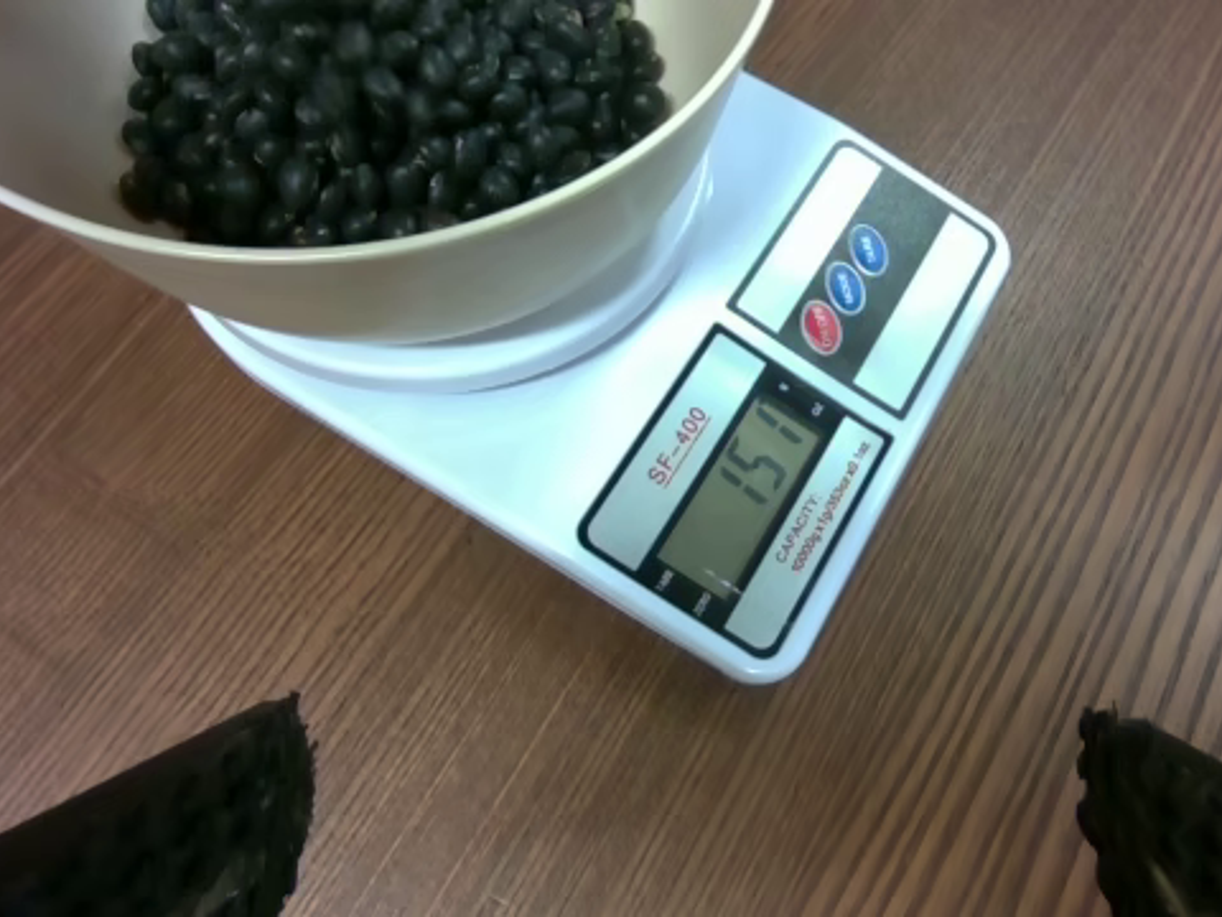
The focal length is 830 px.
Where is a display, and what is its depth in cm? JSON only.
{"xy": [754, 472], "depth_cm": 20.9}
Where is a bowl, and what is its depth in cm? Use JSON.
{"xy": [14, 64], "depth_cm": 16.7}
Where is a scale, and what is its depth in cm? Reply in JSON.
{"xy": [675, 429], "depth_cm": 20.8}
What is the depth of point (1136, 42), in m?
0.295
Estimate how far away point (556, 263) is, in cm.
15.3
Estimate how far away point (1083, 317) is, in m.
0.256
